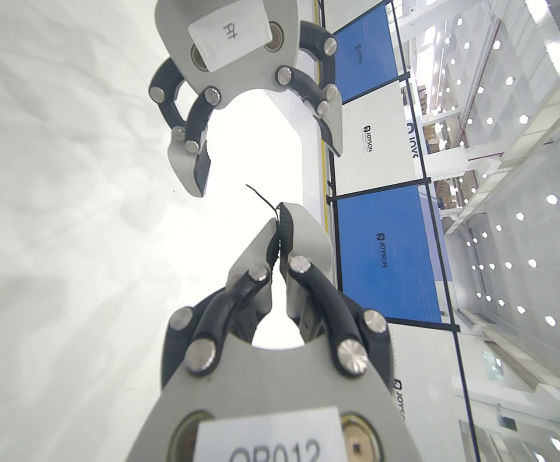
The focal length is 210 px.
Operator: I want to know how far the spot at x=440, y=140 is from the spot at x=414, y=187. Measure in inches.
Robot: Around 184.8 inches.
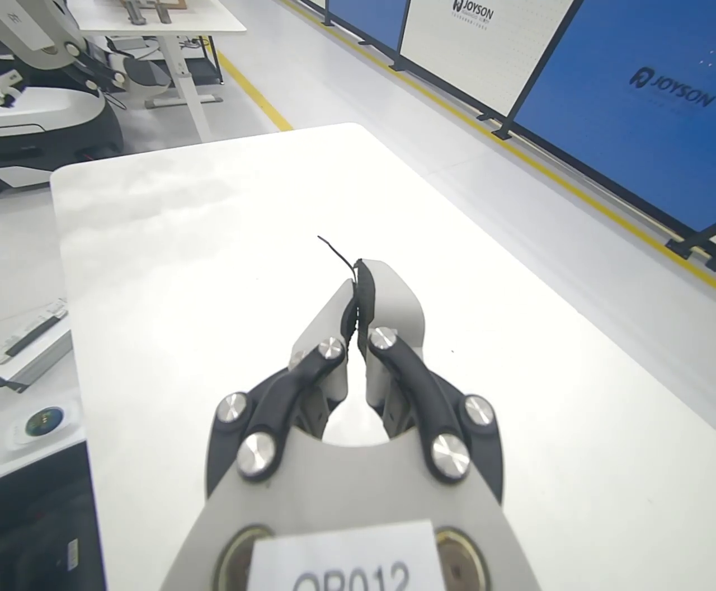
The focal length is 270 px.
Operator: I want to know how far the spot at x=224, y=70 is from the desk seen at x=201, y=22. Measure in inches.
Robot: Around 52.5 inches.
